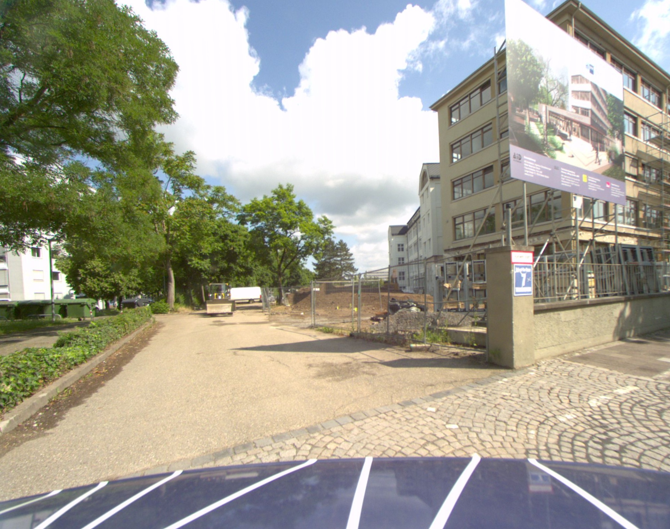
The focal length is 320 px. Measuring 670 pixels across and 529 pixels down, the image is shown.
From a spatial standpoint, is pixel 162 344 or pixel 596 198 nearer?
pixel 596 198

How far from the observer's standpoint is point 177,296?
31493mm

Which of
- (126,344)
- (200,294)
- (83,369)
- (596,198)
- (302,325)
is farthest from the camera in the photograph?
(200,294)

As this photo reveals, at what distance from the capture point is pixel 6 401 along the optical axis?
12.5ft

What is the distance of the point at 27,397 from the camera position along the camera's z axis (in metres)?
4.21

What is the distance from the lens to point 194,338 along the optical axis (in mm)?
11918

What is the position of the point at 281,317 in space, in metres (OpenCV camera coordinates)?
(-3.40, 3.52, 20.91)

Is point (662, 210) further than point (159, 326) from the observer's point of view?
Yes

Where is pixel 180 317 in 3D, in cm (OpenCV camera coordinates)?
(-1120, 402, 2457)

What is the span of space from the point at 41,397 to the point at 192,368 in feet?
7.85

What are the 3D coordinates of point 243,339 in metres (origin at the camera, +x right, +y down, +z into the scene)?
(-3.15, 2.65, 11.31)

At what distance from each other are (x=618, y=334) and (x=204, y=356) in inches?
379

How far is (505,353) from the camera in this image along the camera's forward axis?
4580mm

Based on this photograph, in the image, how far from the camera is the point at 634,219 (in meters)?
27.2

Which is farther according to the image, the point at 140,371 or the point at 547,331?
the point at 140,371

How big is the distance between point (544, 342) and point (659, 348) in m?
3.27

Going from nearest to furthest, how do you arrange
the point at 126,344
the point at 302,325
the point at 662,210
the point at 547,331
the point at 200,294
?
the point at 547,331 → the point at 126,344 → the point at 302,325 → the point at 662,210 → the point at 200,294

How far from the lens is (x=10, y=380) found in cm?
424

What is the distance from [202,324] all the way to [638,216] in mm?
36833

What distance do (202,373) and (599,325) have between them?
26.3 ft

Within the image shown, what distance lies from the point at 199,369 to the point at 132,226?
9.36 m

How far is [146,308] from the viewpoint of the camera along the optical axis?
19.7 meters

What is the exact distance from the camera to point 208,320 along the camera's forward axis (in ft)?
66.7
